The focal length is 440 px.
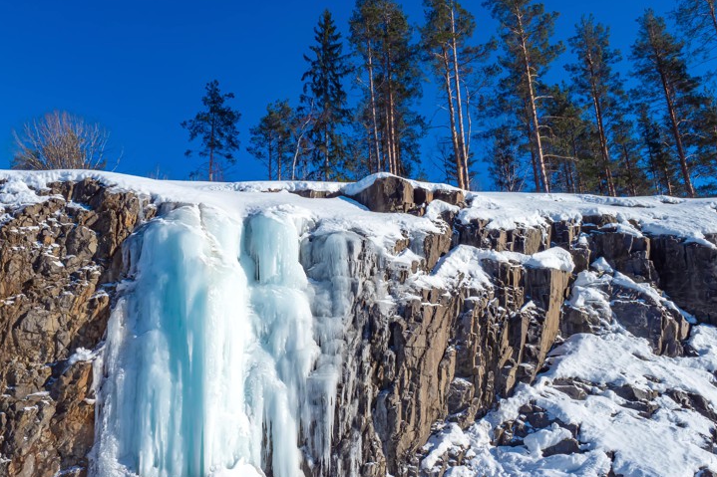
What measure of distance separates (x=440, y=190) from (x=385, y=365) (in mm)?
5079

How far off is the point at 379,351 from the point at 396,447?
174cm

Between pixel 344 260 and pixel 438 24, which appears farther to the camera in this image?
pixel 438 24

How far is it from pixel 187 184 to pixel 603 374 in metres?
10.8

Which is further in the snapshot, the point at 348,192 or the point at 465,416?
the point at 348,192

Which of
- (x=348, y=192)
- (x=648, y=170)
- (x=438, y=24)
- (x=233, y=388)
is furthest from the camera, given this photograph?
(x=648, y=170)

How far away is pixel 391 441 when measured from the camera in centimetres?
801

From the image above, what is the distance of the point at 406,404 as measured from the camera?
8.30 m

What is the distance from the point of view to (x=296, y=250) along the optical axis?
9.00 m

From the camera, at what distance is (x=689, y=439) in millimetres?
8211

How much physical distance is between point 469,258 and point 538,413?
11.6ft

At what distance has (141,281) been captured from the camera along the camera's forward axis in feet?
26.1

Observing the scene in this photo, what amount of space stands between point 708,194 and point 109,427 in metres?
24.3

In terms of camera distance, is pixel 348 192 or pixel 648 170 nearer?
pixel 348 192

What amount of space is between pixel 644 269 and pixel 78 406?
41.4 feet

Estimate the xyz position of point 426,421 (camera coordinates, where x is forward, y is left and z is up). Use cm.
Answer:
(844, -129, -352)

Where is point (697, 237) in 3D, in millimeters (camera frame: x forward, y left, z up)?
(11288, -8431, 20)

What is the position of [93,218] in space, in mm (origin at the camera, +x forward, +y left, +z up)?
(8725, 5366, 402)

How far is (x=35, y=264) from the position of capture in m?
8.05

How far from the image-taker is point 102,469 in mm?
6595

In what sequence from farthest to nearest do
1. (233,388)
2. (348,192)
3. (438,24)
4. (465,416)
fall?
(438,24) → (348,192) → (465,416) → (233,388)

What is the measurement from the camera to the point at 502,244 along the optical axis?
10.7 metres

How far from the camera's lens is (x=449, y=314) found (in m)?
9.35
